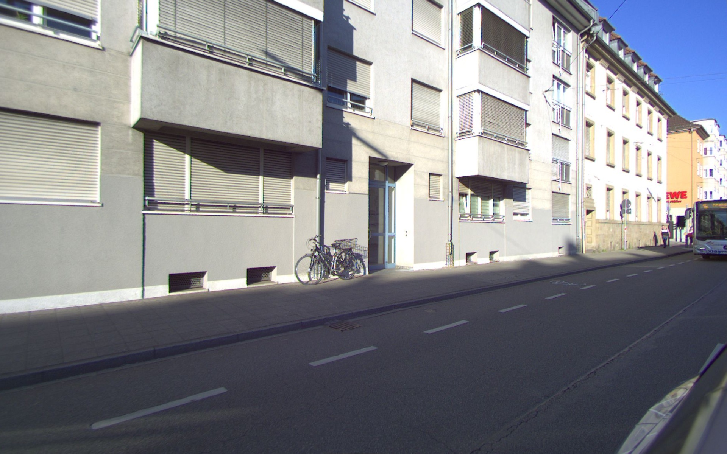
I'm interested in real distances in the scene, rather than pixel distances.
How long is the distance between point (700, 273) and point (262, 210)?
45.1 feet

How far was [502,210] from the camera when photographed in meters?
15.1

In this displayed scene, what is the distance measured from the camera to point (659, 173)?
30806mm

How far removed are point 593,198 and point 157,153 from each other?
73.6ft

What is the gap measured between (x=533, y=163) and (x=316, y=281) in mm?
12176

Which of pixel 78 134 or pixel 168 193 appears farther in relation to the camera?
pixel 168 193

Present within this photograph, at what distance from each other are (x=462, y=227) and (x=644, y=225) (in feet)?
74.9

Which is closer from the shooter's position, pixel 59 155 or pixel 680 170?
pixel 59 155

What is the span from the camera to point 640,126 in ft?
89.8

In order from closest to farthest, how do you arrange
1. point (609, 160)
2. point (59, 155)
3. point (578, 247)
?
point (59, 155) → point (578, 247) → point (609, 160)

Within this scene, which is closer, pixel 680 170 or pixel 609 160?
pixel 609 160

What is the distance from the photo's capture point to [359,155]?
10088 millimetres

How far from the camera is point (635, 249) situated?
23.2 m

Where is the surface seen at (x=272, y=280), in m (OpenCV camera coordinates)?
(-1.96, 1.27, 8.58)

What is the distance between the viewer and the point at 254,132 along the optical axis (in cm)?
727

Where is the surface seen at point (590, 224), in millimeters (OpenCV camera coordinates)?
(13573, 103, 21962)

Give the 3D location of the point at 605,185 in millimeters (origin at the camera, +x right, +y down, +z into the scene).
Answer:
(14695, -2124, 22355)

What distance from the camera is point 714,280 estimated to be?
10363mm

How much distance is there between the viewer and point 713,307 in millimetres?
6836

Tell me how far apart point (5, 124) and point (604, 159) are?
26.1 metres

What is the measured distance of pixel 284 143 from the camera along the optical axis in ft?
26.5

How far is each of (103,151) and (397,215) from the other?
314 inches

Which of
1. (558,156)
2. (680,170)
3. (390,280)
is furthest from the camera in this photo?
(680,170)
